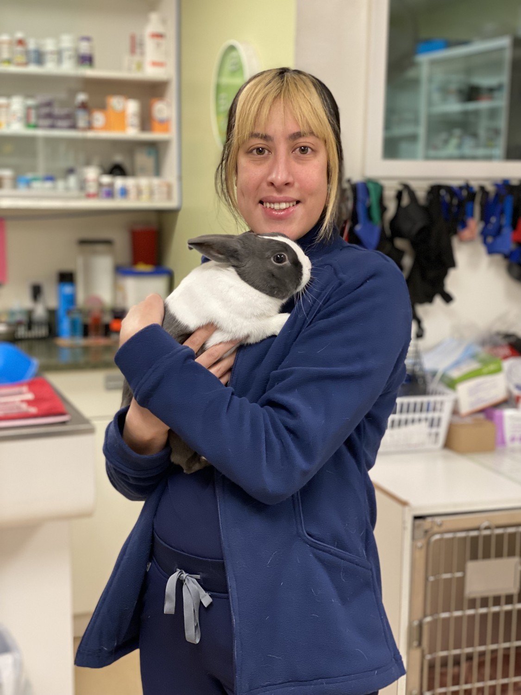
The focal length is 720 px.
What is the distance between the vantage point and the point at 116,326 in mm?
3062

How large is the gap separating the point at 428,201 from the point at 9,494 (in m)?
1.50

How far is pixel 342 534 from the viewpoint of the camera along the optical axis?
0.90m

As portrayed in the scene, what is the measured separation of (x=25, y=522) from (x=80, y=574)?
3.12 feet

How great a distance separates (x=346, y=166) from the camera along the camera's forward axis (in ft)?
7.33

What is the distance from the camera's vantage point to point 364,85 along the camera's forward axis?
7.14 ft

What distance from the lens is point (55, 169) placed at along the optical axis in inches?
114

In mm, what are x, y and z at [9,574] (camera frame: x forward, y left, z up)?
(1761, 615, -556)

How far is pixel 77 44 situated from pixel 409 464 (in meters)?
2.17

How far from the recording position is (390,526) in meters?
1.75

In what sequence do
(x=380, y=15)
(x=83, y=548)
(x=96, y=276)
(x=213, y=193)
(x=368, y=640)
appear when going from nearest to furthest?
(x=368, y=640)
(x=213, y=193)
(x=380, y=15)
(x=83, y=548)
(x=96, y=276)

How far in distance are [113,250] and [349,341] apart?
2.65m

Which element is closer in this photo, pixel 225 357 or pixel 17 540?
pixel 225 357

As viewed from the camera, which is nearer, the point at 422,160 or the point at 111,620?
the point at 111,620

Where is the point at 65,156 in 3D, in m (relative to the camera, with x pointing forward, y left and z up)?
(2.91, 0.79, 0.77)

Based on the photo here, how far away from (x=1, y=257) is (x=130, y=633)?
2418 mm

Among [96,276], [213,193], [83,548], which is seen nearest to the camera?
[213,193]

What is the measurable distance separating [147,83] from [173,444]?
2600mm

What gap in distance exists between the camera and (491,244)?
2393 mm

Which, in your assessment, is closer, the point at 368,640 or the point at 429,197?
the point at 368,640

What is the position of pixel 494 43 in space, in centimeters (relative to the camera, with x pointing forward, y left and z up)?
(246, -80, 104)

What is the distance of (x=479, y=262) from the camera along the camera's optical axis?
2.46m

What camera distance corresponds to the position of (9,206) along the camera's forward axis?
283 centimetres
